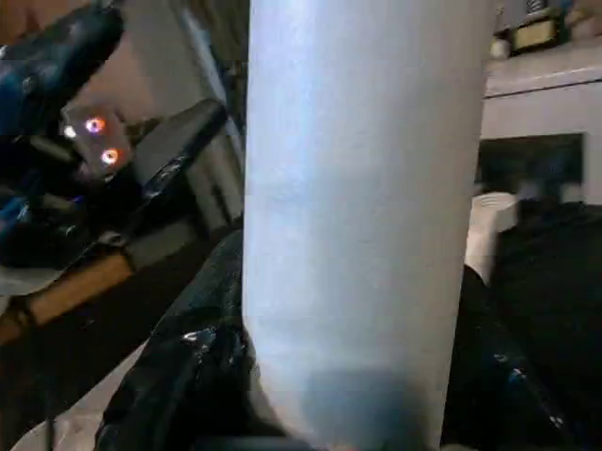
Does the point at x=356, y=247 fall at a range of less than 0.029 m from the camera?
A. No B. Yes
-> A
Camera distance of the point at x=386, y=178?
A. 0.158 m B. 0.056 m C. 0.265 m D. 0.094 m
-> B
